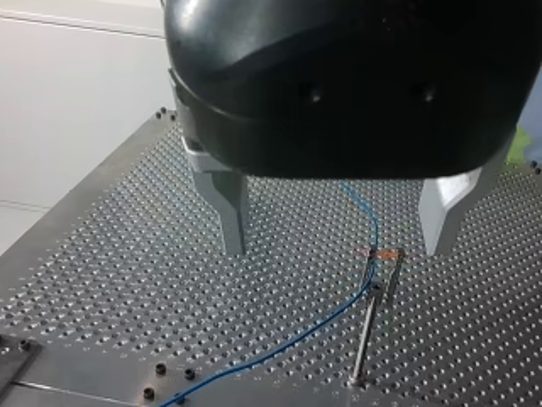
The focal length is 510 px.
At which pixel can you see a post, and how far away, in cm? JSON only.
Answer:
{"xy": [368, 326], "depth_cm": 48.4}

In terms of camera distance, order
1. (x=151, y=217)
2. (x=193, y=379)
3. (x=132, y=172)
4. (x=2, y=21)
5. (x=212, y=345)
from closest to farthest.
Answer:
(x=193, y=379)
(x=212, y=345)
(x=151, y=217)
(x=132, y=172)
(x=2, y=21)

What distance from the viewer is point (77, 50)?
1609 mm

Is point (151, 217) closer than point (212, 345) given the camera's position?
No

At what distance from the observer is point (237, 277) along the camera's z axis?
0.655 metres

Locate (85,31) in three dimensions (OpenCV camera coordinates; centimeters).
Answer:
(-54.4, -50.6, 157.1)

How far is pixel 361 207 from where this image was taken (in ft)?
2.712

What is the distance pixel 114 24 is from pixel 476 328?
1.367 m

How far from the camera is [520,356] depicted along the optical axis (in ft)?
1.853

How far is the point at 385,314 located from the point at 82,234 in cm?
41.6

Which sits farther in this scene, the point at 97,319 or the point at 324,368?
the point at 97,319

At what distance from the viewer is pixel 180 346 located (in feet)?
1.806

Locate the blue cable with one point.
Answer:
[310, 331]

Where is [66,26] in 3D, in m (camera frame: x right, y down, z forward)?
(-0.600, -0.521, 1.576)

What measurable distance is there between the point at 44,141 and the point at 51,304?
4.464 ft

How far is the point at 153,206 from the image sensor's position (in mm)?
787

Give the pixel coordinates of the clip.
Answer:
[381,255]

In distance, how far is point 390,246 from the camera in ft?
2.418

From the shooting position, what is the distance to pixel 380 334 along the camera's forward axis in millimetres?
582

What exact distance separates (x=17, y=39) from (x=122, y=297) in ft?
4.363
